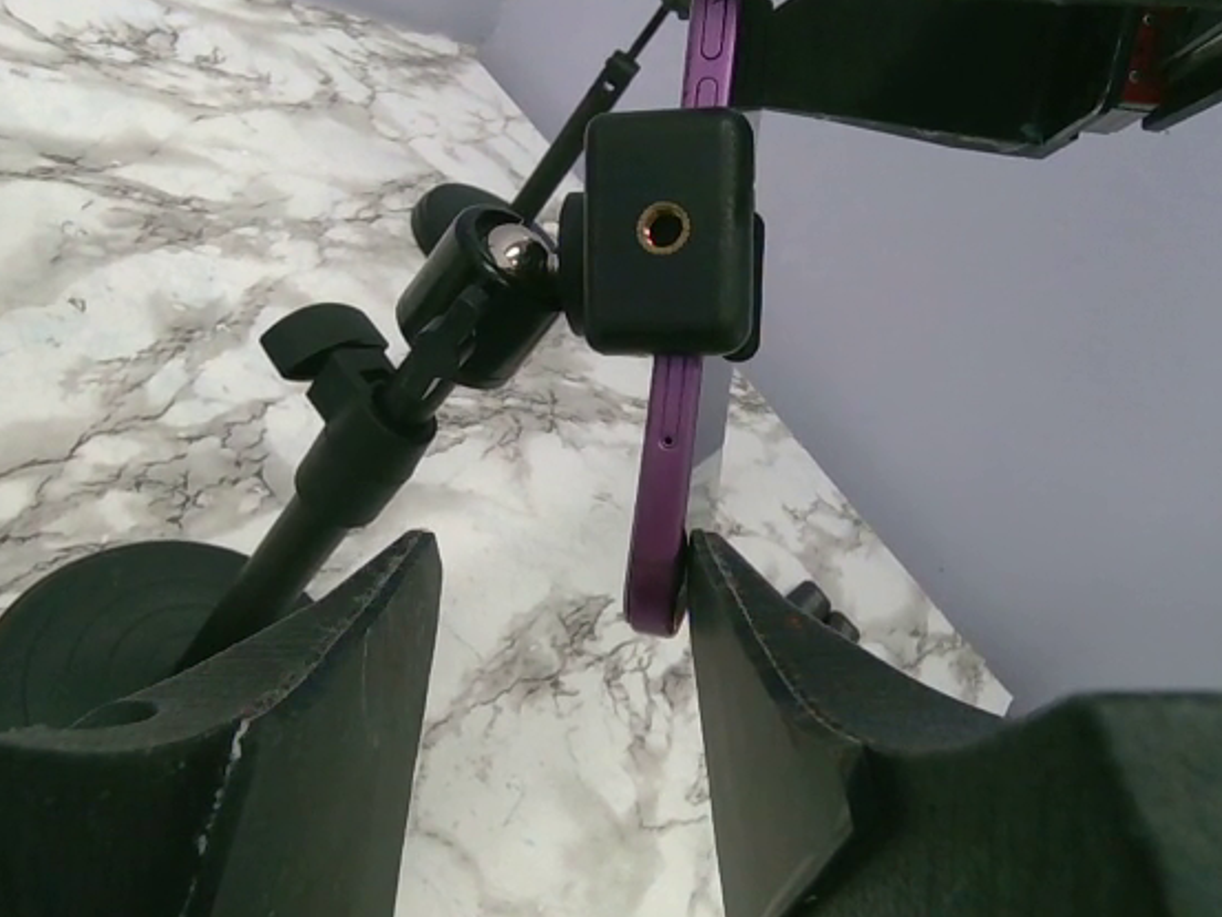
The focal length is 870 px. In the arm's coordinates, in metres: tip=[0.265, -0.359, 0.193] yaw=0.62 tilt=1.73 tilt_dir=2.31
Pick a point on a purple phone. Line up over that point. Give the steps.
Purple phone: at (666, 473)
Going straight down, the gripper lands at: (212, 914)
Offset right in the image ≈ 0.005 m
Offset up in the image ≈ 0.004 m
Image right, in the arm's axes = (cos(yaw), sin(yaw)) = (cos(0.62), sin(0.62)) = (0.814, 0.581)
Image up, in the arm's axes = (-sin(yaw), cos(yaw)) = (-0.581, 0.814)
Move = offset right × image right + offset up × image up = 0.005 × (0.814, 0.581) + 0.004 × (-0.581, 0.814) = (0.002, 0.006) m
New position = tip + move = (0.265, -0.359) + (0.002, 0.006) = (0.267, -0.353) m
Distance to move = √(0.002² + 0.006²) = 0.006 m
Lined up before moving (within 0.02 m)? 0.006 < 0.02, so yes
